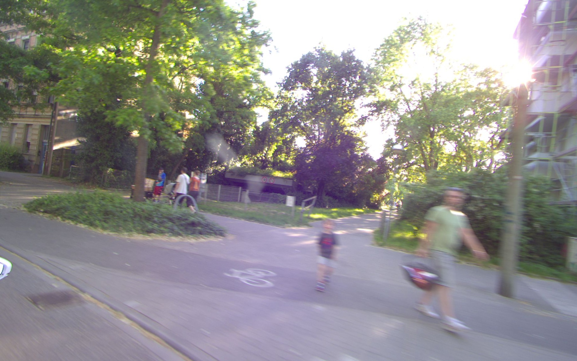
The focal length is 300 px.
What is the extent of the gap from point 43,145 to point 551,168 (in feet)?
102

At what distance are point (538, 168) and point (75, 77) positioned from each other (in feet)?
60.6

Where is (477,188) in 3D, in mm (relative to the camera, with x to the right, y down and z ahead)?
(6082, -2, 9591)

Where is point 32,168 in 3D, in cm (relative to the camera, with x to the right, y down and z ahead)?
(-1898, -139, 2192)

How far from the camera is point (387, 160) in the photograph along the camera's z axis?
141 feet

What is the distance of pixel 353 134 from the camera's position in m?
26.8

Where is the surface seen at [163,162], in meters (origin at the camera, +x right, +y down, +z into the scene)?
(-11.48, -2.25, 27.07)

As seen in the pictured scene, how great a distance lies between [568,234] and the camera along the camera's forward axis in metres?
8.92

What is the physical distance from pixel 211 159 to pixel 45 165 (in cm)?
1159

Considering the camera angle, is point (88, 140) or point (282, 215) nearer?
point (282, 215)

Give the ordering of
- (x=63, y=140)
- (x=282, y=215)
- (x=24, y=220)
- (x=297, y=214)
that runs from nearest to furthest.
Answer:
(x=24, y=220), (x=282, y=215), (x=297, y=214), (x=63, y=140)

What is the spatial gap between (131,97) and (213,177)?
761 inches

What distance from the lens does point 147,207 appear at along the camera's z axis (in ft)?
25.8

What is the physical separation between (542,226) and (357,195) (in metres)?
27.3

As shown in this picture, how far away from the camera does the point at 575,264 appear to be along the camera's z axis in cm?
855

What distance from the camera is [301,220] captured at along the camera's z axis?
13.3 metres

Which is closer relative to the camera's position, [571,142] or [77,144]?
[571,142]

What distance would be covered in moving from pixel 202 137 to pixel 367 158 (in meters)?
14.2

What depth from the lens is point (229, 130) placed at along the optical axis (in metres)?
29.2

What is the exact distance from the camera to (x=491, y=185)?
372 inches

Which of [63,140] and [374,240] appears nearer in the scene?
[374,240]

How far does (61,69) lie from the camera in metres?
7.69

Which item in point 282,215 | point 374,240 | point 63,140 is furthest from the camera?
point 63,140
